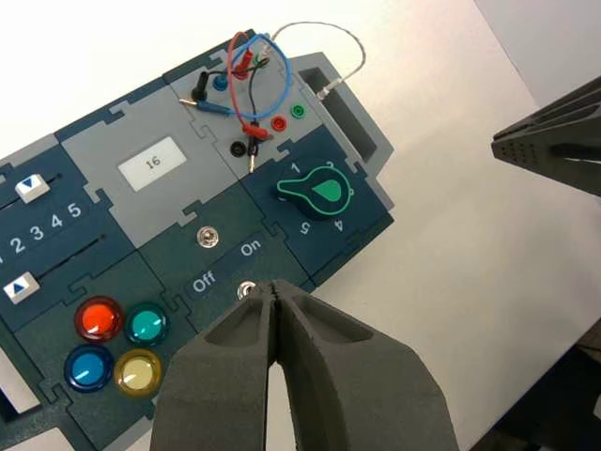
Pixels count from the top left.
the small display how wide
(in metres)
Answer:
~0.025 meters
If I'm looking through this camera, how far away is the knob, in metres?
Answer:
~0.332 meters
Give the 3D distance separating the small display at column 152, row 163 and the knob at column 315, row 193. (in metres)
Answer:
~0.133 meters
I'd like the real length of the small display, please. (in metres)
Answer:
~0.048 meters
